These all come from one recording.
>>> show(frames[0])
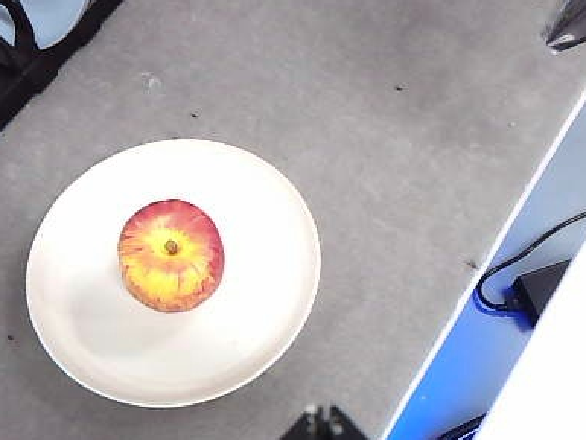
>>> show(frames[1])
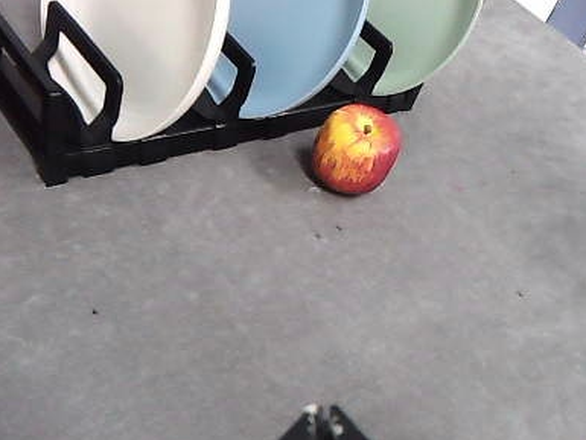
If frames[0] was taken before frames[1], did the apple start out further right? No
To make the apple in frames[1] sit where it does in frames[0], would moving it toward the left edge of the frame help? Yes
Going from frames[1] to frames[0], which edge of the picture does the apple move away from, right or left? Right
